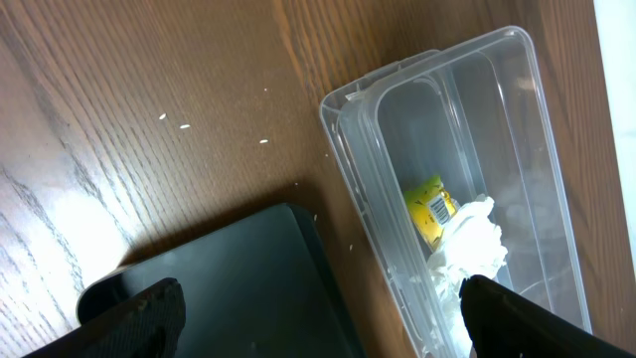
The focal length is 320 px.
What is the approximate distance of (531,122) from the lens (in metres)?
0.296

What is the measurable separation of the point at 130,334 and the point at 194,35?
25.3cm

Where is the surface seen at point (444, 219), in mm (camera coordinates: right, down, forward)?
(121, 38, 314)

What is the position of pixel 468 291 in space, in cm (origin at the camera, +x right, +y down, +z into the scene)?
(4.3, 3.2, 9.3)

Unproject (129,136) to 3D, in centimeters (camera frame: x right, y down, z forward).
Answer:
(-15.5, -3.5, 26.1)

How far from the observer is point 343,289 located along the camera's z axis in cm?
33.5

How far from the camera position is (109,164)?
0.854 ft

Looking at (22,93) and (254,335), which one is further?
(254,335)

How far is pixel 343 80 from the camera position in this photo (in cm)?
30.3

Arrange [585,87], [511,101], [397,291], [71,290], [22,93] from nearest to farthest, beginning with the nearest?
[22,93] < [71,290] < [511,101] < [397,291] < [585,87]

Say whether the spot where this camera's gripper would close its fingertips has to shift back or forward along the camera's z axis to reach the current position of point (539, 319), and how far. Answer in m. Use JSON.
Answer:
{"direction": "back", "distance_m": 0.029}

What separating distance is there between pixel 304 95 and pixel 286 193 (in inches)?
3.59

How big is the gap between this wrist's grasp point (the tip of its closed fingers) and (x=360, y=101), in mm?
157

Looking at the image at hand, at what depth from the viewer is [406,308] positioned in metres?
0.356

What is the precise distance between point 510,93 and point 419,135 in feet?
0.295

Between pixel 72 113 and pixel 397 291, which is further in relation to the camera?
pixel 397 291

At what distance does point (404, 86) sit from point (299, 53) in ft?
0.354

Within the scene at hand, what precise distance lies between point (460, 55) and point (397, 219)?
0.125 meters

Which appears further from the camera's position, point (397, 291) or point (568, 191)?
point (568, 191)

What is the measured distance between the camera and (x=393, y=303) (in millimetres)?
354

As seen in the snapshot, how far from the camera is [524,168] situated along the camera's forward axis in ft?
1.011

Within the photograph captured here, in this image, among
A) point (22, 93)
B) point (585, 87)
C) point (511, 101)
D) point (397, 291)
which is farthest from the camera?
point (585, 87)

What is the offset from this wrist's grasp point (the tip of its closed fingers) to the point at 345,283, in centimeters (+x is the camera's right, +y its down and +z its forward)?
(2.7, 7.4, 23.9)

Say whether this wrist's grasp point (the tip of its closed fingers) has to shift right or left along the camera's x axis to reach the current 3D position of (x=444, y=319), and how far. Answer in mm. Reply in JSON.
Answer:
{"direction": "right", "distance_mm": 108}

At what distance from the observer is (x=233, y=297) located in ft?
0.991

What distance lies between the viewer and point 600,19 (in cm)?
37.2

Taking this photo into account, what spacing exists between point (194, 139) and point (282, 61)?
103 mm
